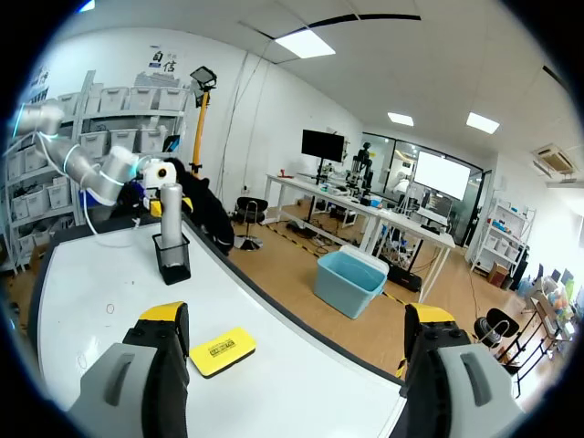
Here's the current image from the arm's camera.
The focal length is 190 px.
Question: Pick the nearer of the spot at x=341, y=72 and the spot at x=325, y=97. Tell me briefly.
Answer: That's the spot at x=341, y=72.

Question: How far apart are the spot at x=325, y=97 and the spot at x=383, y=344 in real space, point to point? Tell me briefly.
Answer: They're about 4.46 m apart.

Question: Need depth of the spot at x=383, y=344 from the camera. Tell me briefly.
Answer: Roughly 1.11 m.

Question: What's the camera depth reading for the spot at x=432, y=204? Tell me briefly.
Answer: About 1.67 m from the camera.

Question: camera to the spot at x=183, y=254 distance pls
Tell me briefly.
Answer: About 0.38 m from the camera.

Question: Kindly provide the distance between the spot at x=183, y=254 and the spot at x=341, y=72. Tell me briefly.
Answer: They're about 3.46 m apart.

